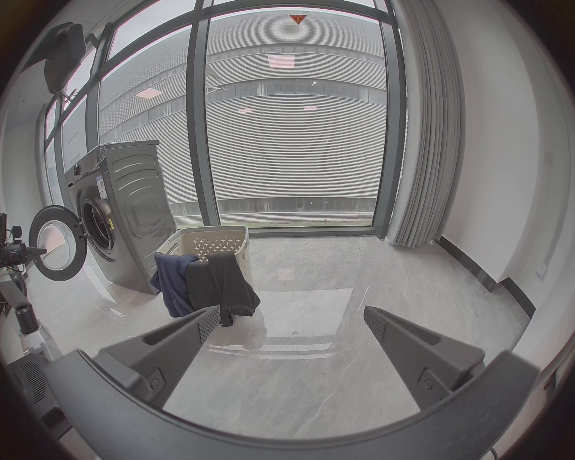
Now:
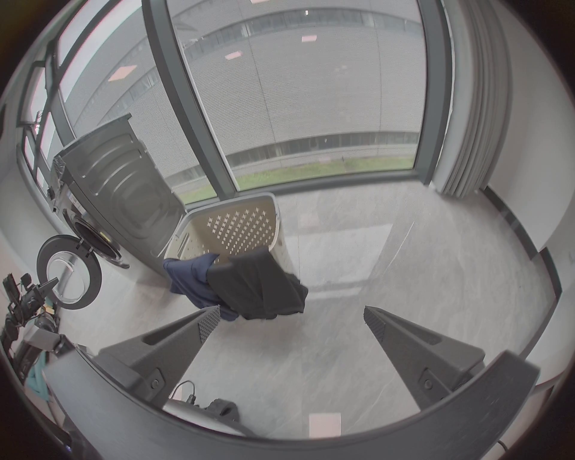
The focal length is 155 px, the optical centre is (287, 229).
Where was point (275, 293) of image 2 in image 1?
[232, 288]
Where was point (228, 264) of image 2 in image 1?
[205, 262]
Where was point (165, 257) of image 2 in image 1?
[157, 252]
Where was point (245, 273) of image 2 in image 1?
[214, 269]
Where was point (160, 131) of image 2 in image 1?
[172, 163]
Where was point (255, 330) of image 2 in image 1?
[211, 336]
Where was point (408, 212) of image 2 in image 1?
[361, 259]
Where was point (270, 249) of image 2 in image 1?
[235, 254]
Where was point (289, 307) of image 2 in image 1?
[240, 304]
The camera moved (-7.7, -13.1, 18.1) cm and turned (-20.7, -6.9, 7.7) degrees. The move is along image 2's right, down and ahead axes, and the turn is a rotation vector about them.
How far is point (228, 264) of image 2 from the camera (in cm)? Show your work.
Match in image 1: (205, 262)
Lens distortion: too large to triangulate
Depth ~ 38.1 cm
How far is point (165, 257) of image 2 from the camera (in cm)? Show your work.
Match in image 1: (157, 252)
Lens distortion: too large to triangulate
Depth ~ 40.8 cm
